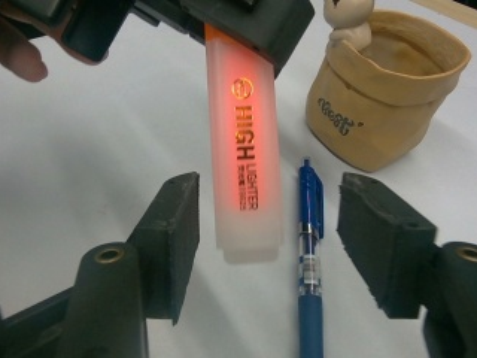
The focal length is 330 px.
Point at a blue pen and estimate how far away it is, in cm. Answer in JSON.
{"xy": [310, 184], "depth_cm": 20.5}
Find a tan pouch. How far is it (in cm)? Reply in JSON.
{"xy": [380, 88], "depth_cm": 17.2}
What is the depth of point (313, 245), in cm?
18.1
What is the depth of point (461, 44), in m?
0.18
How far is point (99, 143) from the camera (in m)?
0.24
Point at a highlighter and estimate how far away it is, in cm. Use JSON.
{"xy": [240, 73], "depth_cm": 11.3}
